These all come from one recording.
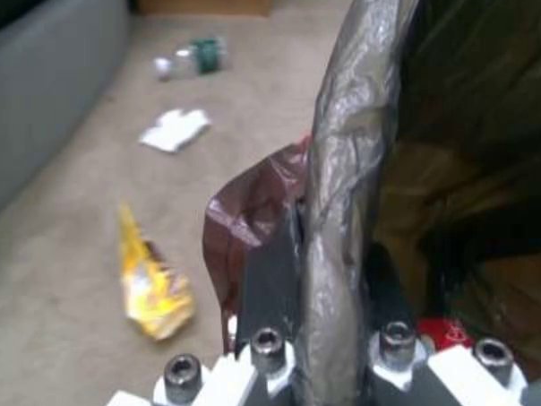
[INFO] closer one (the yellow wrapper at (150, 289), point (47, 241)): the yellow wrapper at (150, 289)
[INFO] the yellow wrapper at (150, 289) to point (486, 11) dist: 20.6 inches
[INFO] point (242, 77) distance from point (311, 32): 11.7 inches
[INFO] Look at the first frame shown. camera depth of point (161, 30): 48.0 inches
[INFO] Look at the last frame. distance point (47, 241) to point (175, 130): 11.8 inches
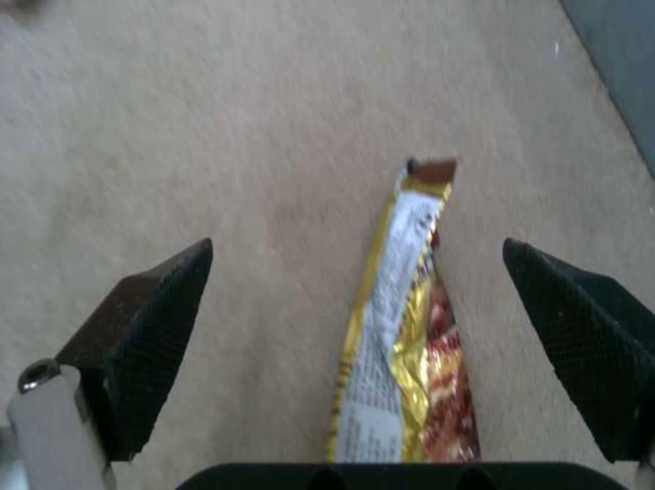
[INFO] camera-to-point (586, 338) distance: 3.2 inches
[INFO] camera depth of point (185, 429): 6.8 inches
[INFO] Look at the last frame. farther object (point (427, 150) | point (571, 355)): point (427, 150)
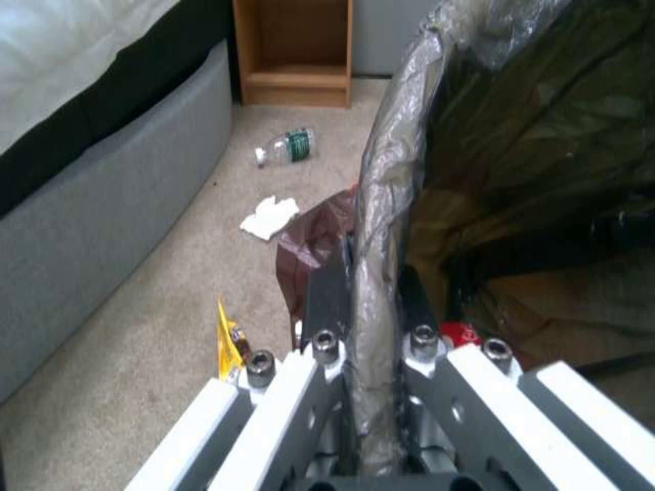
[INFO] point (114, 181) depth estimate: 22.2 inches
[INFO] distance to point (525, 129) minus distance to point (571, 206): -1.4 inches
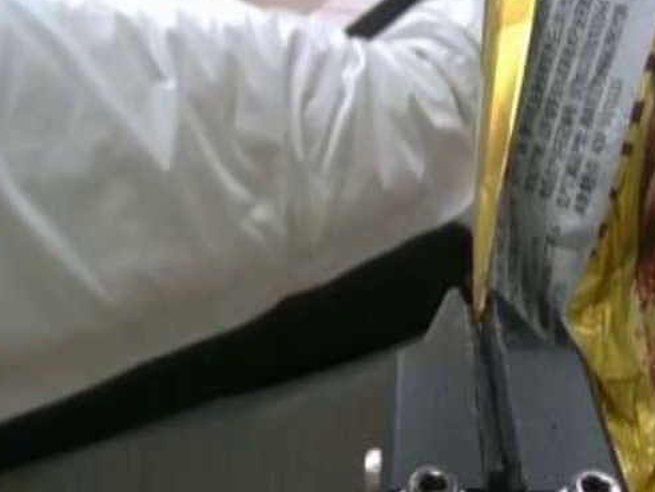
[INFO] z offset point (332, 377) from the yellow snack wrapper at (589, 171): 31.6 inches
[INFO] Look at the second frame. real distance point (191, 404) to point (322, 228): 4.3 inches
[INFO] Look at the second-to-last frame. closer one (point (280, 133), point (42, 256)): point (42, 256)
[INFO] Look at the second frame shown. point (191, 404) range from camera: 7.0 inches
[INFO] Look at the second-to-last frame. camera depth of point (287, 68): 49.5 inches
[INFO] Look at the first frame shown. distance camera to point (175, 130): 34.7 inches
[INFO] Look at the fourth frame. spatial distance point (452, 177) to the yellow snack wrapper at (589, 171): 34.9 inches
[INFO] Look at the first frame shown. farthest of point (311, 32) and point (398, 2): point (311, 32)
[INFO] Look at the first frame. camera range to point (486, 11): 4.8 inches
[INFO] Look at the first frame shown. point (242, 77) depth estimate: 41.7 inches
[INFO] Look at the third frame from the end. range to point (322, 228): 8.8 inches
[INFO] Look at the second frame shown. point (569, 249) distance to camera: 10.2 inches
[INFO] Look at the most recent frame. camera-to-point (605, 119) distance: 4.8 inches
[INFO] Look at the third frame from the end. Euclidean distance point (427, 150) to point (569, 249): 5.1 inches
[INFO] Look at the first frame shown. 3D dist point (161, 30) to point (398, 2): 47.5 inches
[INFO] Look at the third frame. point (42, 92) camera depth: 16.3 inches
